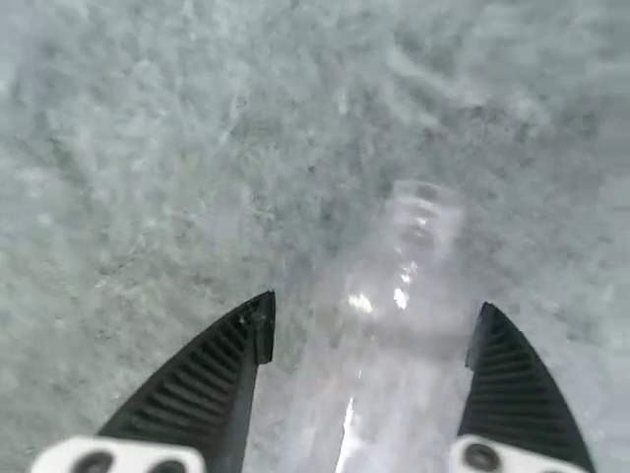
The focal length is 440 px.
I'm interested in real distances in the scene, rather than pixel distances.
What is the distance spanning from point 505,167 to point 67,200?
137 mm

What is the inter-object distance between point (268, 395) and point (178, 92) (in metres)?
0.114

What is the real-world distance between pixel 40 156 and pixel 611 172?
0.173 m

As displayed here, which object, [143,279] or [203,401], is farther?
[143,279]

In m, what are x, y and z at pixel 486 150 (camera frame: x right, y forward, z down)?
(0.049, 0.132, -0.026)

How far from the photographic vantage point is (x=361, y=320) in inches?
6.17

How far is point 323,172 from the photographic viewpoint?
5.36 inches

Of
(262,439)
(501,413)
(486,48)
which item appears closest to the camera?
(501,413)

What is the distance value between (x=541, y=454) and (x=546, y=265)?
85 mm

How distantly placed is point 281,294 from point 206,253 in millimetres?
29

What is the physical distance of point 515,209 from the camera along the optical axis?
0.456 ft

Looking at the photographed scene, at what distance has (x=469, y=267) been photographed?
0.483 ft

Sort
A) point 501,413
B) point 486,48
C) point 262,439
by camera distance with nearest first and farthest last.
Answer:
1. point 501,413
2. point 486,48
3. point 262,439

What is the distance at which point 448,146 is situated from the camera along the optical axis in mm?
132

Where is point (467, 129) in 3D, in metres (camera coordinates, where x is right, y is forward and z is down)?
(0.042, 0.130, -0.032)

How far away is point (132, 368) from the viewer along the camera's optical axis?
0.551ft

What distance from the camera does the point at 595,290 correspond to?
0.490 ft

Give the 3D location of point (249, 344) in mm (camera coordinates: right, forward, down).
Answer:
(-19, 112, 27)

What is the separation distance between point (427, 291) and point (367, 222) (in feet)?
0.108

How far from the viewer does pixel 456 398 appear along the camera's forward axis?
169 mm

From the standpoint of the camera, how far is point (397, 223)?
142 millimetres

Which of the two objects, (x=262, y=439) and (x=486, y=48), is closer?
(x=486, y=48)
